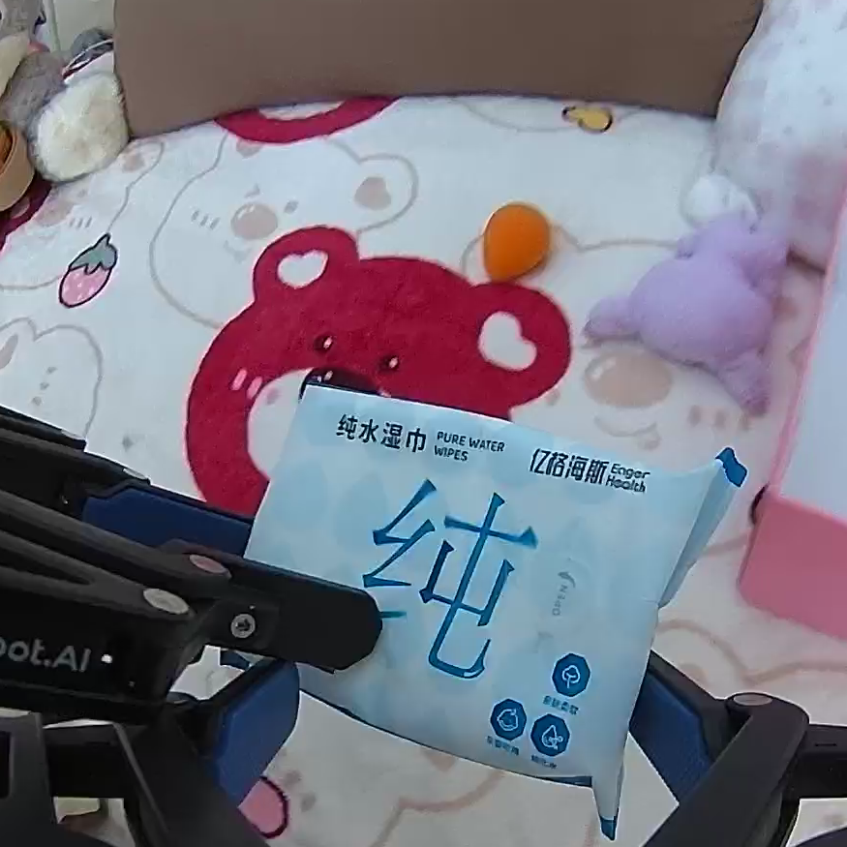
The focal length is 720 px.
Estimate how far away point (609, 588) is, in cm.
12.5
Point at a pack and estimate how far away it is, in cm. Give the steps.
Position in the image: (522, 559)
Edge pixels: (411, 740), (525, 428)
Apparent span = √((525 − 411)² + (740 − 428)²) = 332 px
Real span ≈ 6.5 cm
Depth = focal length × real span / apparent span = 720 × 6.5 / 332 = 14.1 cm
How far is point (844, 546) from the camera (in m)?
0.221
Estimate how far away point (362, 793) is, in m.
0.308
